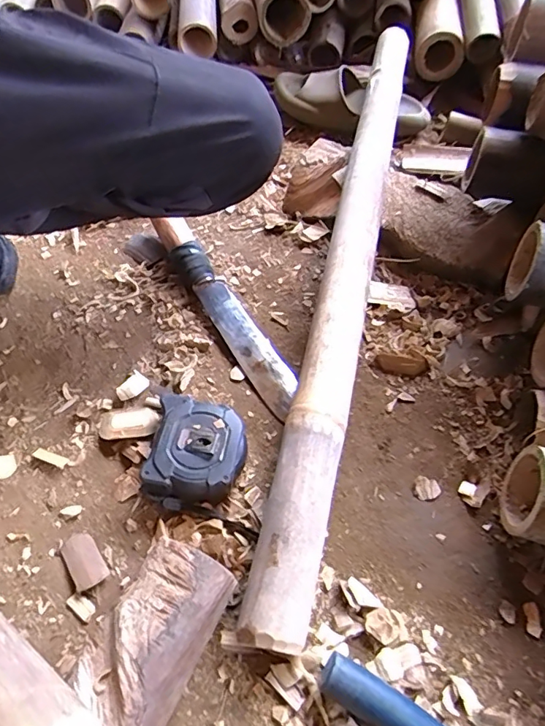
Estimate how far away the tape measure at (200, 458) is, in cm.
41.9
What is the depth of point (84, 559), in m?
0.380
